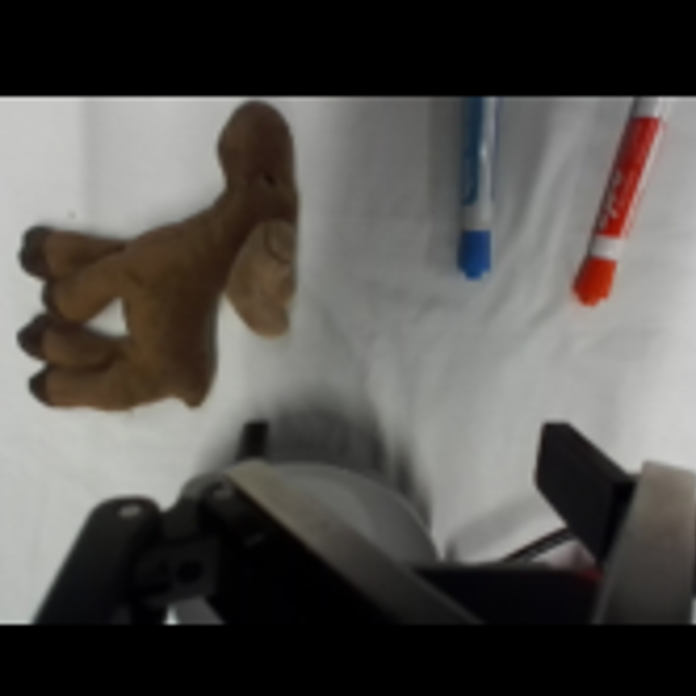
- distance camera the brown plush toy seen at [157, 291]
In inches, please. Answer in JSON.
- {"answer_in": 10.9}
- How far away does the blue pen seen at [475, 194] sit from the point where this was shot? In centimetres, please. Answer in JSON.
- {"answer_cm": 31.2}
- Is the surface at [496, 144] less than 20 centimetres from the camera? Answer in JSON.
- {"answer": false}
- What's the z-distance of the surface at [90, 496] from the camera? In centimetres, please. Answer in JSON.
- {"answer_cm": 35.9}
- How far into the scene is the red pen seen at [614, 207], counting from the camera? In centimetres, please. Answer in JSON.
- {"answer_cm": 31.5}
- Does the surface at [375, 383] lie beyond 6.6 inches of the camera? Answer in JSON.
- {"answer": true}
